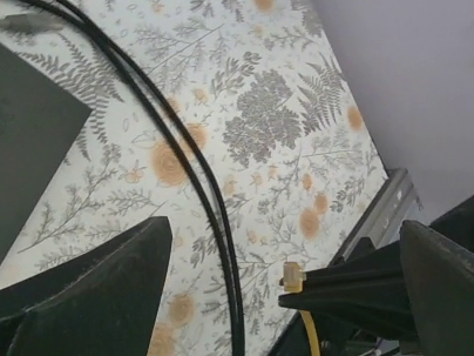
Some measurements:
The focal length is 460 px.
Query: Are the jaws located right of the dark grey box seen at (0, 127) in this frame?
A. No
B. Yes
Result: B. Yes
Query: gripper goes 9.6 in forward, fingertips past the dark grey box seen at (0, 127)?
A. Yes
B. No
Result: A. Yes
